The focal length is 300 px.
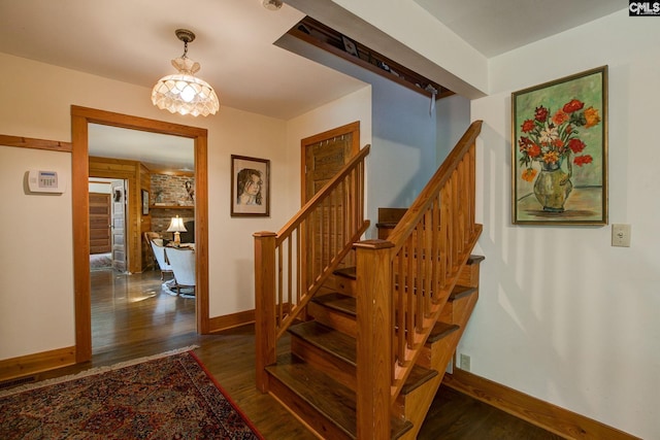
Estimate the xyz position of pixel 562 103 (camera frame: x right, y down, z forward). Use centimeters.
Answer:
(140, -70, 182)

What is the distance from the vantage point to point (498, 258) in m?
2.14

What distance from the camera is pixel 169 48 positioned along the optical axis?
2.19m

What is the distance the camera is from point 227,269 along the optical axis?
3396mm

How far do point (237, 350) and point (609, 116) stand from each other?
3.23m

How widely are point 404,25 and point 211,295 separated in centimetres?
301

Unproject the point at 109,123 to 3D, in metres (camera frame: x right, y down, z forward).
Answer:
(-1.98, -0.87, 2.71)

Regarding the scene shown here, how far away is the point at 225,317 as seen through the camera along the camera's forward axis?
3.37 m

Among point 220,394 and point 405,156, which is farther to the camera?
point 405,156

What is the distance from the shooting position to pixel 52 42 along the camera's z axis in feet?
6.96

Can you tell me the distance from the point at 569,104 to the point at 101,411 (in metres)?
3.47

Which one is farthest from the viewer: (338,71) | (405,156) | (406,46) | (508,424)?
(405,156)

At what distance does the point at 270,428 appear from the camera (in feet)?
5.91

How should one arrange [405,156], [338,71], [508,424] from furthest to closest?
[405,156], [338,71], [508,424]

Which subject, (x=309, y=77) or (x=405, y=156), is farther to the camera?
(x=405, y=156)

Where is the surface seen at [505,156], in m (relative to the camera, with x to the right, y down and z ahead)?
(1.22, -0.45, 2.10)

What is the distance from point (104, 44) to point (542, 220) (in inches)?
126

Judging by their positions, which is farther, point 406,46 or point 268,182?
point 268,182

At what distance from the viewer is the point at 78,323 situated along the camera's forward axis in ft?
8.35

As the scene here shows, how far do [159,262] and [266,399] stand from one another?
488cm

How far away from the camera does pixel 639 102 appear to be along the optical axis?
5.23 feet

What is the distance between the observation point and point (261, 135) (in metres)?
3.66

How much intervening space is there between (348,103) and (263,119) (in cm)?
117
